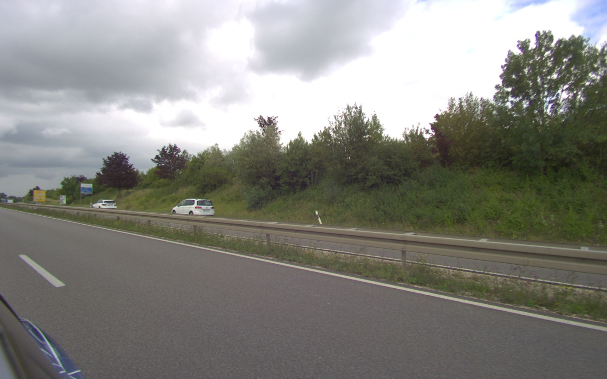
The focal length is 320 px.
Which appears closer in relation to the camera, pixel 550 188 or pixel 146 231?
pixel 146 231

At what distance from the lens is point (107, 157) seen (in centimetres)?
6311

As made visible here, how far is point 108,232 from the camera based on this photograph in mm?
13111

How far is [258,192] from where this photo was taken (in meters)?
30.8

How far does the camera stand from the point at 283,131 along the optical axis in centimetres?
3705

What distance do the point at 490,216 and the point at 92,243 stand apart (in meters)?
18.6

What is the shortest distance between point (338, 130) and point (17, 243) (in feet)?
76.7

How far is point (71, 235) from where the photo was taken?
12.5 m

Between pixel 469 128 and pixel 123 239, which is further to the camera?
pixel 469 128

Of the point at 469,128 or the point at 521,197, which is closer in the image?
the point at 521,197

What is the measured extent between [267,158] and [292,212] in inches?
267

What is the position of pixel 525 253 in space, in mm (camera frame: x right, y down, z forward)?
(3367, 943, 4676)

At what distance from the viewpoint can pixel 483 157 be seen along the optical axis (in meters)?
22.2

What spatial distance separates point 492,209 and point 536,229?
2373 millimetres

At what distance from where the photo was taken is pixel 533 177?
1861cm

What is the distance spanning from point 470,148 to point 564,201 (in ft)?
23.5

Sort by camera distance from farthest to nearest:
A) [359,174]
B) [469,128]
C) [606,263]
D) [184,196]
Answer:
[184,196]
[359,174]
[469,128]
[606,263]

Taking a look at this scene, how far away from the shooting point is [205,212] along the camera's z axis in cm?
2219

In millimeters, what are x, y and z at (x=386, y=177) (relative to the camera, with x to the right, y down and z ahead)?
(6742, -808, 24204)

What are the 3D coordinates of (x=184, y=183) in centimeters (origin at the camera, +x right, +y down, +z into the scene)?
(-1992, -76, 5481)

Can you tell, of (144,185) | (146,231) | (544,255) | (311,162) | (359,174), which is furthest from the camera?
(144,185)

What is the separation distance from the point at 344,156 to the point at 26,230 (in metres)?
20.9

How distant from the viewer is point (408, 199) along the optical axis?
21632 mm
